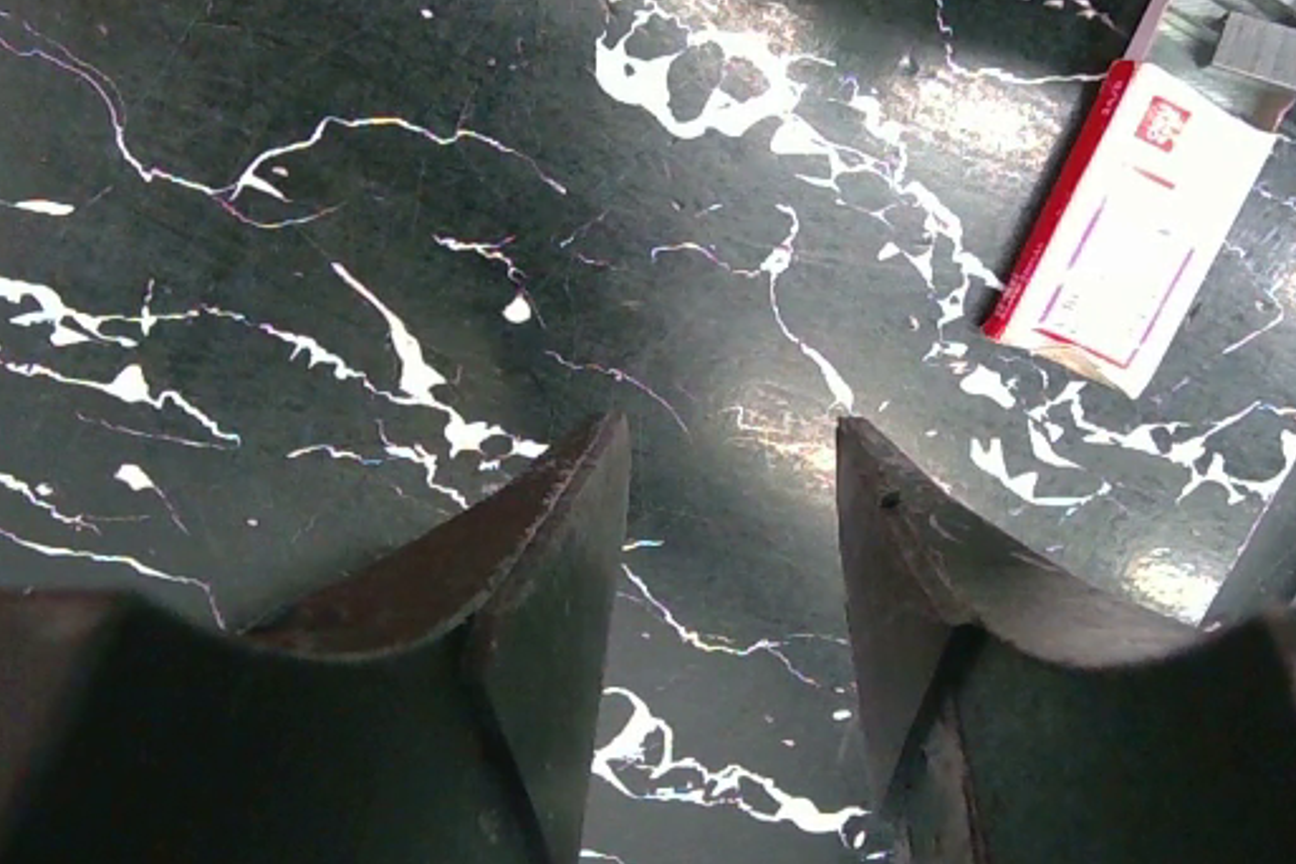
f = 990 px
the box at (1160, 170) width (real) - 0.041 meters
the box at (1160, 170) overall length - 0.066 meters
